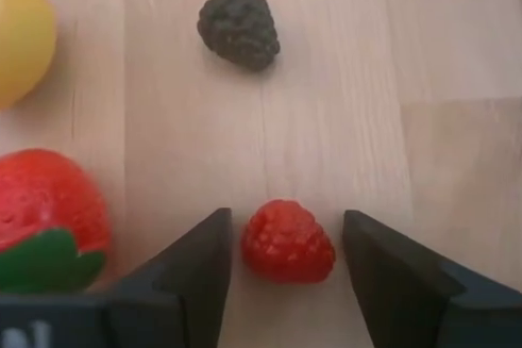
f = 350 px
Question: Estimate the width of the small red raspberry: is it above 1 centimeter? Return a boolean.
Answer: True

Question: what move in the camera's directions, left/right, up/down and forward/back, gets the small red raspberry @ <286, 243> to where the dark berry @ <238, 26> is? (in cm)
Answer: Left by 1.3 centimeters / up by 6.3 centimeters / forward by 0.8 centimeters.

